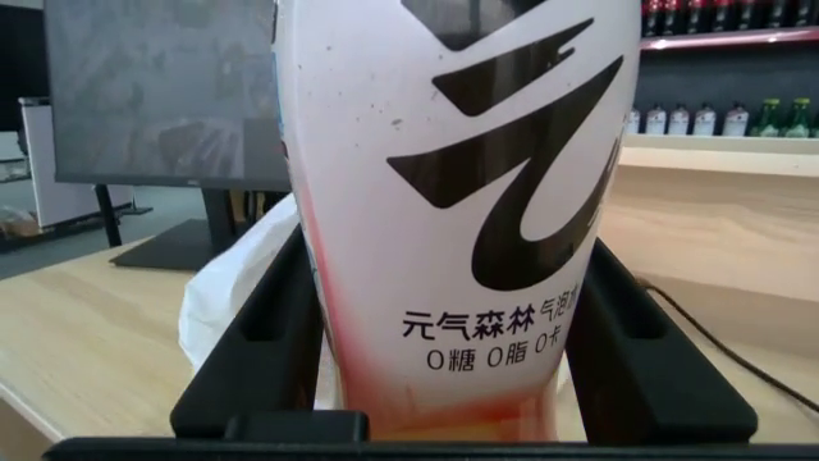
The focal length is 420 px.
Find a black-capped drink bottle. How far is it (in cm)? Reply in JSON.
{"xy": [453, 128], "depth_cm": 6.2}
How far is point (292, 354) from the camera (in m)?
0.079
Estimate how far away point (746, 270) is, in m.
0.506
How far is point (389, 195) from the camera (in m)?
0.067
